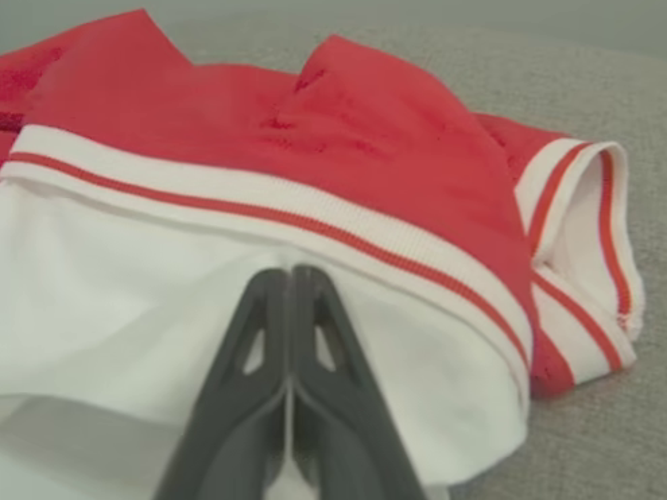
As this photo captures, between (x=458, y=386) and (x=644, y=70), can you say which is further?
(x=644, y=70)

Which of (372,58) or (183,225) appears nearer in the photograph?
(183,225)

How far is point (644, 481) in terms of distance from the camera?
160mm

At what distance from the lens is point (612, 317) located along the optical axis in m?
0.177

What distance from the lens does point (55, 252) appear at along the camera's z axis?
15.9 cm

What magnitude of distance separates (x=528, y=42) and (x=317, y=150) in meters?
0.199

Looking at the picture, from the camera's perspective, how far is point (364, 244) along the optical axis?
0.147 metres

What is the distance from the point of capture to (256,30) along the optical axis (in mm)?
346

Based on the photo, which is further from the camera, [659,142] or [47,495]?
[659,142]

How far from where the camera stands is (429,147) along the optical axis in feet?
0.573

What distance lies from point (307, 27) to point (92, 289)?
234 millimetres

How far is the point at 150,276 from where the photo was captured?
0.502 ft

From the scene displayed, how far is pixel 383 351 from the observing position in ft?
0.461

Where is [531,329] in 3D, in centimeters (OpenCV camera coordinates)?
(4.4, 1.8, 15.2)

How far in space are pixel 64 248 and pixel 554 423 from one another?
131mm

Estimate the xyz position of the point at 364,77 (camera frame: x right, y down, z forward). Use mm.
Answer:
(9, -49, 189)

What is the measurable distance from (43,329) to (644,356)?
15.7 cm

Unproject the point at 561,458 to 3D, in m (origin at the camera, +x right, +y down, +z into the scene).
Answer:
(0.055, 0.050, 0.163)

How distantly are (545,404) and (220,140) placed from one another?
108 millimetres

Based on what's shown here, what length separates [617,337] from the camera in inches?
6.79

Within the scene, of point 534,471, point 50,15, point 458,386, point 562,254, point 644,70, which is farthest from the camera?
point 50,15

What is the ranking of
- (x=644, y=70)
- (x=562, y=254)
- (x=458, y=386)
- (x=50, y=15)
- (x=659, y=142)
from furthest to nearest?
(x=50, y=15), (x=644, y=70), (x=659, y=142), (x=562, y=254), (x=458, y=386)

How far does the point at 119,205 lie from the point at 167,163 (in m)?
0.017
